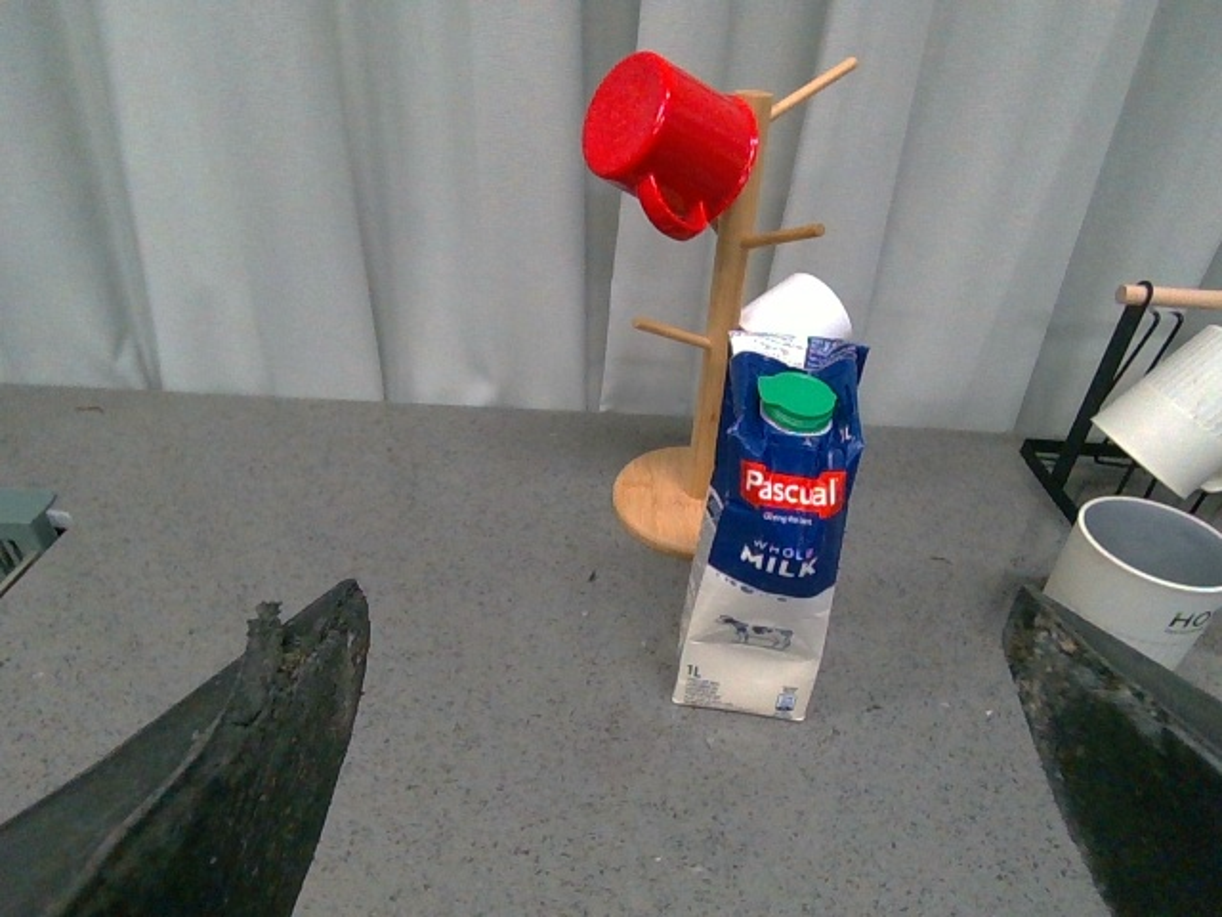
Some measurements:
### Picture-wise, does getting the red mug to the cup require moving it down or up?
down

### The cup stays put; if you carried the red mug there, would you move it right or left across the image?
right

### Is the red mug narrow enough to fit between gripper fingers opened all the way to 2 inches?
no

